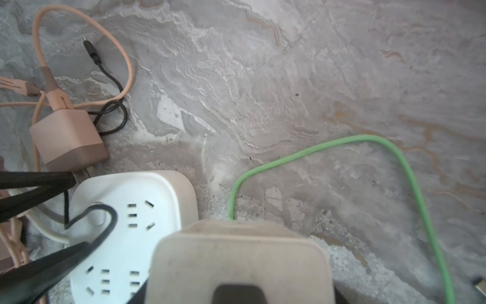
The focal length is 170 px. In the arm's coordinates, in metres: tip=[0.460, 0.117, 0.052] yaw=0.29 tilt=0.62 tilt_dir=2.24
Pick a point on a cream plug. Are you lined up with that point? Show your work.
Cream plug: at (68, 139)
Spot straight below the gripper: (241, 223)
Gap right in the image ≈ -0.136 m
Gap up in the image ≈ 0.061 m
Image right, in the arm's axes = (cos(yaw), sin(yaw)) = (cos(0.29), sin(0.29)) = (0.958, 0.286)
Image up, in the arm's axes = (-sin(yaw), cos(yaw)) = (-0.286, 0.958)
Move = gap right × image right + gap up × image up = -0.136 × (0.958, 0.286) + 0.061 × (-0.286, 0.958) = (-0.148, 0.020) m
Target = tip + move = (0.460, 0.117) + (-0.148, 0.020) = (0.312, 0.137) m
Distance to move = √((-0.148)² + 0.020²) = 0.149 m
Lined up (within 0.02 m)? 0.149 ≥ 0.02, so no
